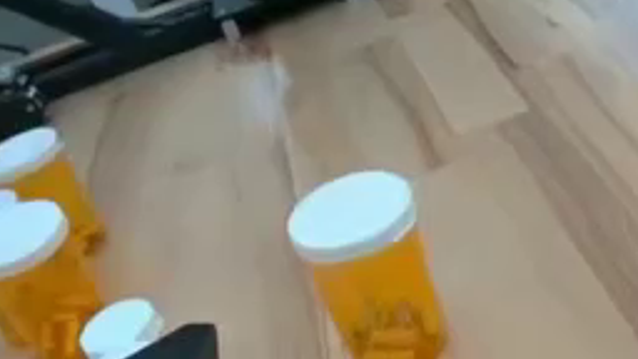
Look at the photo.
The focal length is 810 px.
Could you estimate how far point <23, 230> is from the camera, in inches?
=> 13.8 in.
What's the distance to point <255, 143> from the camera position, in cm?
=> 51.3 cm.
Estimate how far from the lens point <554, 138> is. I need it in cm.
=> 39.7 cm.
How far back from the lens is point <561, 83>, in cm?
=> 44.2 cm.
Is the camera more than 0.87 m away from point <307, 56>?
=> No.
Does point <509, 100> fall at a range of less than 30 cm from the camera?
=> No.
